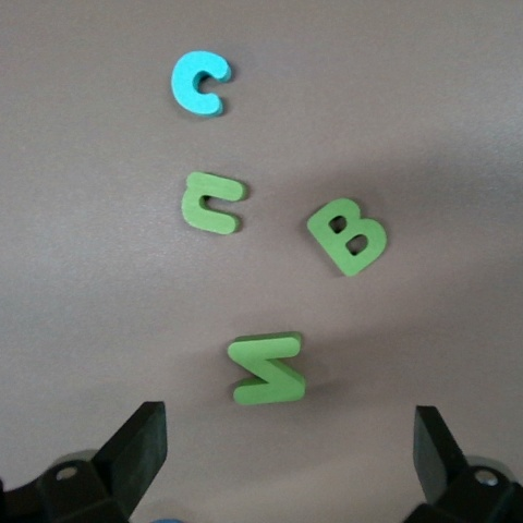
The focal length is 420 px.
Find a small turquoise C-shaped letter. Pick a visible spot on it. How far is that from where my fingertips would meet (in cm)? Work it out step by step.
Where the fingertips would meet: pixel (290, 425), depth ≈ 16.4 cm
Small turquoise C-shaped letter: pixel (198, 64), depth ≈ 17.0 cm
Forward = object depth − fingertip depth = 17.0 − 16.4 = 0.6 cm
Right of the fingertips ≈ -3.8 cm
Down from the fingertips ≈ -14.4 cm
Total distance = √(forward² + right² + down²) = √(0.6² + (-3.8)² + (-14.4)²) = 14.9 cm
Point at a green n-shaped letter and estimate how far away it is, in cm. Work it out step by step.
Position in the image: (278, 384)
Edges: (263, 335), (269, 402)
Size in pixels = √((269 − 263)² + (402 − 335)²) = 67 px
Real size ≈ 3.1 cm
Depth = focal length × real size / size in pixels = 420 × 3.1 / 67 = 19.4 cm
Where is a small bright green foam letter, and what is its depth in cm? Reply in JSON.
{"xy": [206, 185], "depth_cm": 17.6}
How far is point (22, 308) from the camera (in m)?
0.190
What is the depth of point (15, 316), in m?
0.191
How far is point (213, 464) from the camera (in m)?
0.200
